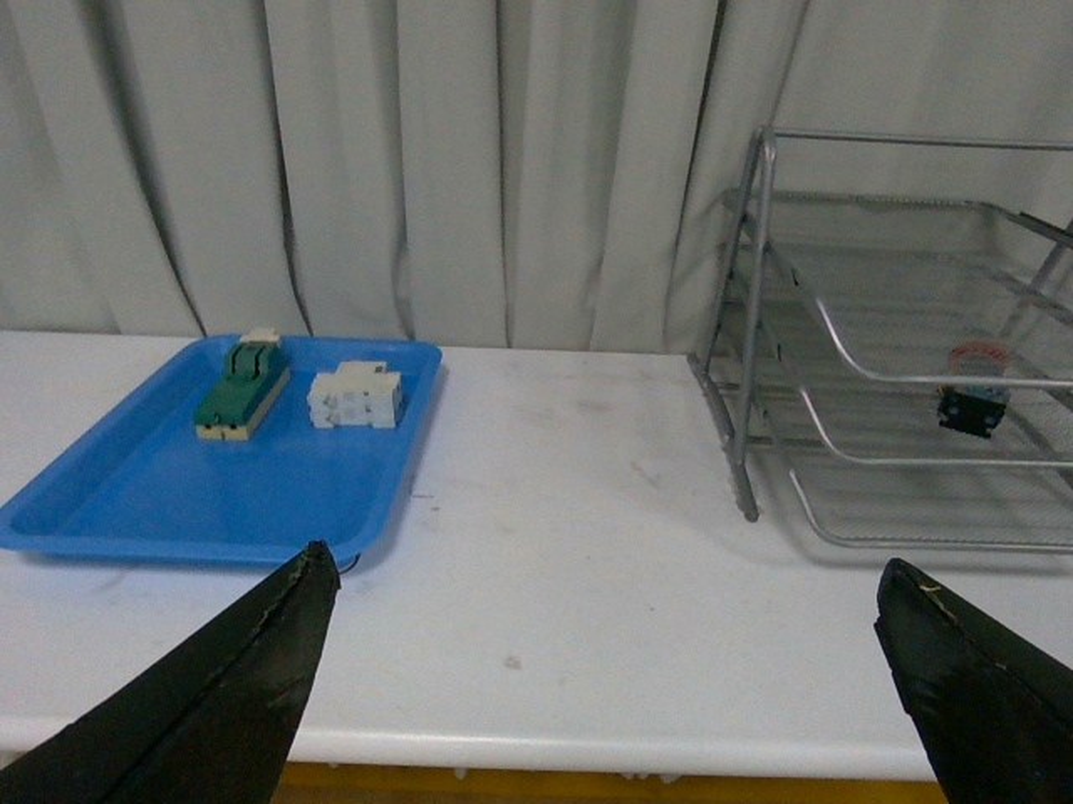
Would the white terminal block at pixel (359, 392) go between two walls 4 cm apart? no
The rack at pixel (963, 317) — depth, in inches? It's about 26.2 in away.
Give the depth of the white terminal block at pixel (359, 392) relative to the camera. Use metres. 0.592 m from the camera.
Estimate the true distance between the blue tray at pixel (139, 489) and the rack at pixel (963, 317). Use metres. About 0.772 m apart.
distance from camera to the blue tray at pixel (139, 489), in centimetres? Close to 52.4 cm.
